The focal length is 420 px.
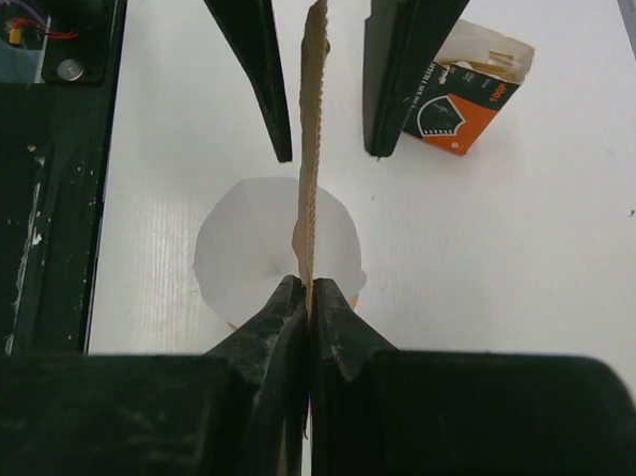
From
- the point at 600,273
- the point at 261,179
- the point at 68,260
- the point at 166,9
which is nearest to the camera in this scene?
the point at 261,179

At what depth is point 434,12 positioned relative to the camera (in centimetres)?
10.1

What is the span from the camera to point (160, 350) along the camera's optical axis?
41.9cm

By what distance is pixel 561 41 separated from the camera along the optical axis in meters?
0.58

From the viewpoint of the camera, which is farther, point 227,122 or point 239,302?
point 227,122

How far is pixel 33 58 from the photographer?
1.629 ft

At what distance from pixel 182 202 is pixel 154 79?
0.17 meters

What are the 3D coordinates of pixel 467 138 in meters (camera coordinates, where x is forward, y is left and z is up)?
(0.480, -0.172, 0.115)

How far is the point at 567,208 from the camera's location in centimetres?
50.6

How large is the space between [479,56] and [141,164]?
375 millimetres

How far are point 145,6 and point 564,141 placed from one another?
569 mm

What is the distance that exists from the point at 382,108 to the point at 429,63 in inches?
0.77

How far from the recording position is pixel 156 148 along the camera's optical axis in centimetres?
48.0

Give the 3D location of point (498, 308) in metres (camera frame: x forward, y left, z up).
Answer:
(0.462, -0.199, -0.078)

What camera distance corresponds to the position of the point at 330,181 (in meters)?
0.49

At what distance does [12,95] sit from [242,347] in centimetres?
55.6

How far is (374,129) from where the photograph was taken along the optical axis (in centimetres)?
13.8

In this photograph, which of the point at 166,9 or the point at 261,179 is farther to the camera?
the point at 166,9

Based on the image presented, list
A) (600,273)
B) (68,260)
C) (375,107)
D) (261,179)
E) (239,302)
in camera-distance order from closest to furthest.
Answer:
(375,107)
(239,302)
(261,179)
(68,260)
(600,273)

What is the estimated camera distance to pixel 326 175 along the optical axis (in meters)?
0.49

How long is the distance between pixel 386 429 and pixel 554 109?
24.69 inches

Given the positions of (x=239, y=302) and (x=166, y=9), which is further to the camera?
(x=166, y=9)

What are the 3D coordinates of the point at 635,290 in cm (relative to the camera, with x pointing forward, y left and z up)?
(48.3, -36.8, -6.1)
